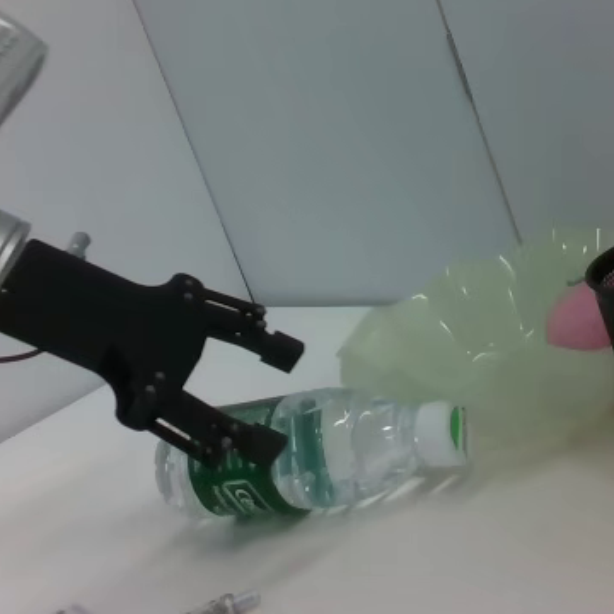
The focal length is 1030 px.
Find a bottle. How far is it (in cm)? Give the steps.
Pixel: (355, 447)
Edges: (301, 392), (321, 507)
Size in the image = √((321 - 301)² + (507 - 392)²) = 117 px
True size ≈ 5.7 cm
Distance = focal length × true size / size in the image = 1030 × 5.7 / 117 = 50.2 cm
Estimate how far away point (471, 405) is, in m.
0.533
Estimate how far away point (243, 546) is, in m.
0.542
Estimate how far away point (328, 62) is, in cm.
80.7
